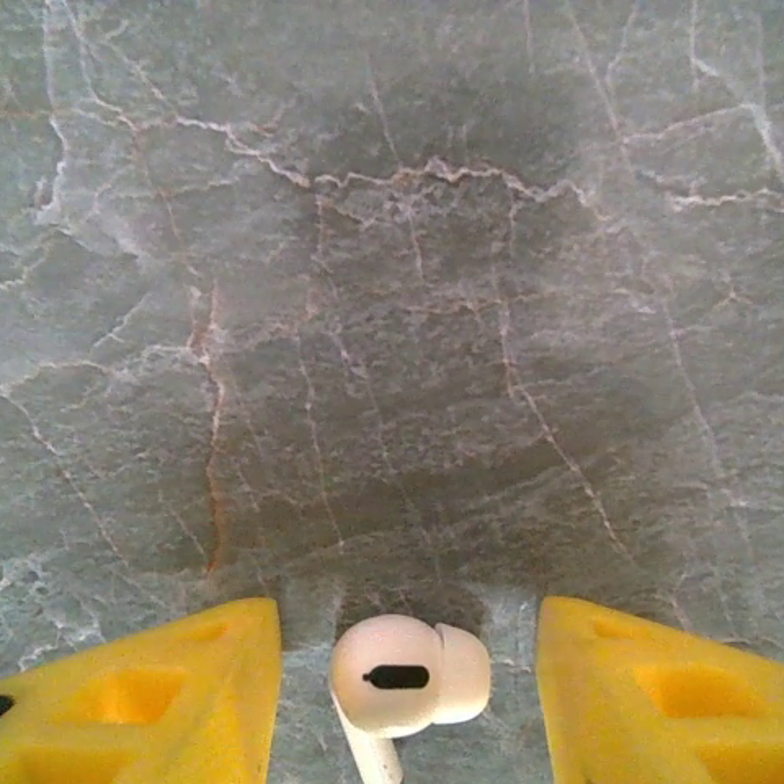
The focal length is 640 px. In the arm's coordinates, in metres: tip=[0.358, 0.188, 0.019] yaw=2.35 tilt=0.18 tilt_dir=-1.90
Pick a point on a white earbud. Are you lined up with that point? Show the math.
White earbud: at (405, 677)
Spot straight below the gripper: (409, 626)
Error right in the picture ≈ 0.000 m
Error up in the picture ≈ -0.001 m
Picture right, in the arm's axes = (cos(yaw), sin(yaw)) = (cos(2.35), sin(2.35)) = (-0.703, 0.711)
Picture up, in the arm's axes = (-sin(yaw), cos(yaw)) = (-0.711, -0.703)
Move = error right × picture right + error up × picture up = 0.000 × (-0.703, 0.711) + (-0.001) × (-0.711, -0.703) = (0.001, 0.001) m
Target = tip + move = (0.358, 0.188) + (0.001, 0.001) = (0.359, 0.189) m
Length of the move = √(0.001² + 0.001²) = 0.001 m
Lined up (within 0.02 m)? 0.001 < 0.02, so yes
